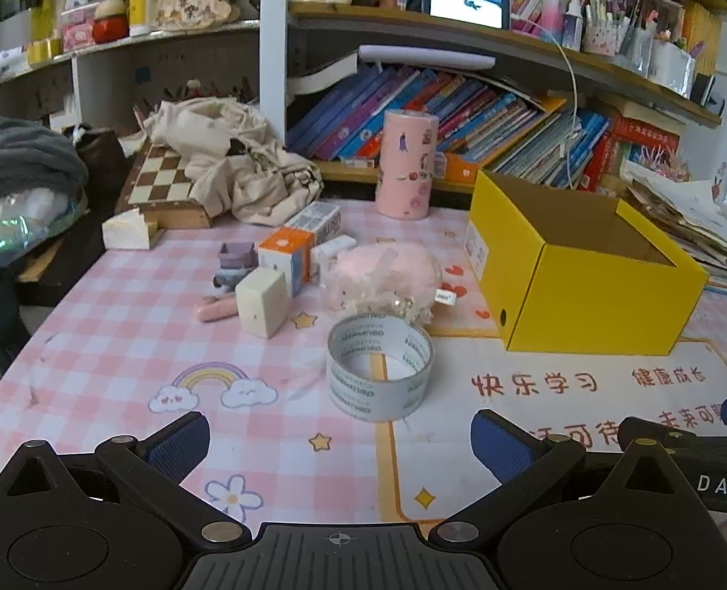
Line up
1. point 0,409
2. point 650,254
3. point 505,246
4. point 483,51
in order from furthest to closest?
1. point 483,51
2. point 650,254
3. point 505,246
4. point 0,409

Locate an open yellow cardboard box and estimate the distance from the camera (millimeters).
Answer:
(605,290), 335 millimeters

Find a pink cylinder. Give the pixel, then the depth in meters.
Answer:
(405, 164), 0.575 meters

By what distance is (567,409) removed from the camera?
321 mm

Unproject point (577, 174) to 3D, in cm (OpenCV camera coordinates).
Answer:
(45.9, -26.1, 74.8)

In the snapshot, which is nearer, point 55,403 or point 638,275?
point 55,403

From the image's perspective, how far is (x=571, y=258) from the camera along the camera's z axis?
319 millimetres

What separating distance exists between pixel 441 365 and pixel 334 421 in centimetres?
11.6

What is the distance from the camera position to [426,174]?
59.2cm

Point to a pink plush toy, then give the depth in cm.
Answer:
[384, 274], 36.4 cm

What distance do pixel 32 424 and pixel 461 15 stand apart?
0.801 meters

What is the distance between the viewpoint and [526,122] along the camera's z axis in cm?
68.6

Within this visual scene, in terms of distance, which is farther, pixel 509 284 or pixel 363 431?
pixel 509 284

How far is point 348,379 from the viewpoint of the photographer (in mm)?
283

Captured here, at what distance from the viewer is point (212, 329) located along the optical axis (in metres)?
0.370

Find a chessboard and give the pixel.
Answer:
(163, 182)

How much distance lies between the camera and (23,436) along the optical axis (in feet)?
0.755

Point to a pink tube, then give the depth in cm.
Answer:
(217, 310), 37.3 cm

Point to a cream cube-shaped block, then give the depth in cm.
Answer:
(261, 302), 34.1 cm

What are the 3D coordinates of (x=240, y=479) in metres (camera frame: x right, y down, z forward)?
(-0.083, 0.125, 0.244)

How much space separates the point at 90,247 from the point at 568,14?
33.91 inches

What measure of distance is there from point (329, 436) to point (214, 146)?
436 millimetres

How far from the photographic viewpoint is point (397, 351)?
1.167ft
